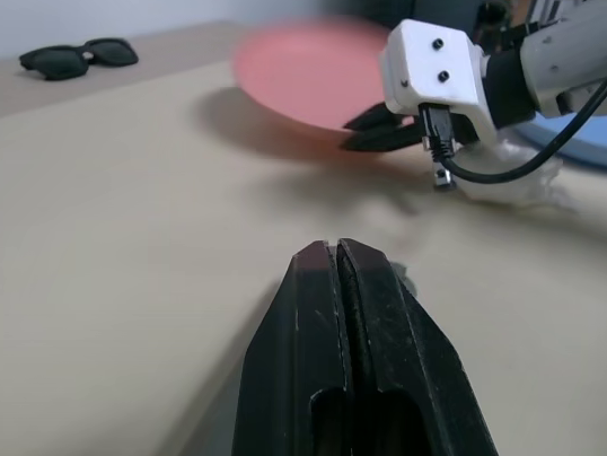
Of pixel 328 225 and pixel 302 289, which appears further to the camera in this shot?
pixel 328 225

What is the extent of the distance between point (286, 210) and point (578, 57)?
0.189 metres

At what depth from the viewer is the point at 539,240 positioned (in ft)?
0.928

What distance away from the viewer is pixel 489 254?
10.56 inches

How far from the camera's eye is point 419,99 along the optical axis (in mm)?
240

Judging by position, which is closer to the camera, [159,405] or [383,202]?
[159,405]

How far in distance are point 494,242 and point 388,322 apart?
0.237 metres

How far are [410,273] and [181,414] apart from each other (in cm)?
13.9

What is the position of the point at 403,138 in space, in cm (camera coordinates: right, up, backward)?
(6.8, 6.1, -30.2)

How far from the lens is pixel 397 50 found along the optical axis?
0.808ft

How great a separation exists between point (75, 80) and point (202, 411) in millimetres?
460

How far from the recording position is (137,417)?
0.560 feet

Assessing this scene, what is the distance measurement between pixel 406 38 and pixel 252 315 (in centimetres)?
16.9

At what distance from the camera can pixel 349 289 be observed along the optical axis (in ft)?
0.247

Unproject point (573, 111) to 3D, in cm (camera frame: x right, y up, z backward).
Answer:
(15.8, 6.9, -25.9)

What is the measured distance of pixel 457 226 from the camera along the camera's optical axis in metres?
0.289

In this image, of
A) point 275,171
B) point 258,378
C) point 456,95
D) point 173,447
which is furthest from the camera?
point 275,171

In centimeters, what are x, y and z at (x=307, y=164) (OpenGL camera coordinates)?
(0.3, 4.9, -34.3)

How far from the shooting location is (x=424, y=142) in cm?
25.2

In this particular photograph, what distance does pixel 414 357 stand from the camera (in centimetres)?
6.2

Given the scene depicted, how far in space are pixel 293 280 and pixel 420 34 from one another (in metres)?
0.214

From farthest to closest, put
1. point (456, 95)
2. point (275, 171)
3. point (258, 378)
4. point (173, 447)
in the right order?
point (275, 171), point (456, 95), point (173, 447), point (258, 378)

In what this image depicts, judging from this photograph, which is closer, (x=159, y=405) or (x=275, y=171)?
(x=159, y=405)
